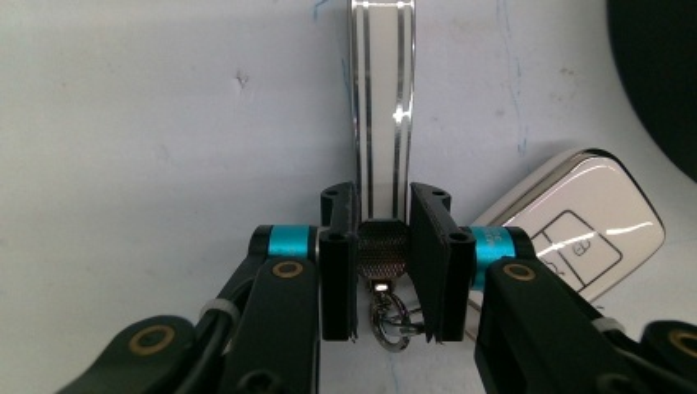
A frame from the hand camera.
what depth is the surface at (454, 173) at
Measure in cm.
~11.5 cm
How far are the surface at (375, 238) and the key-fob strap at (382, 107) from each other? Measure in cm.
~3.3 cm
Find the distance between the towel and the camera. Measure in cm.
I can't find the towel in this picture.
